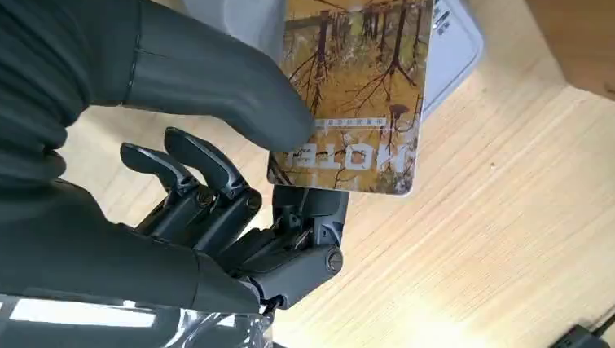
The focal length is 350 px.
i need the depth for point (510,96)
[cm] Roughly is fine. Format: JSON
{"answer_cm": 22}
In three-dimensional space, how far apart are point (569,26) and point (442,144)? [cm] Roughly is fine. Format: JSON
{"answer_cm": 9}
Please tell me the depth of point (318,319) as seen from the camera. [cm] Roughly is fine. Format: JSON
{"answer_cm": 26}
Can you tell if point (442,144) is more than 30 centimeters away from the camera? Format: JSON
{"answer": false}
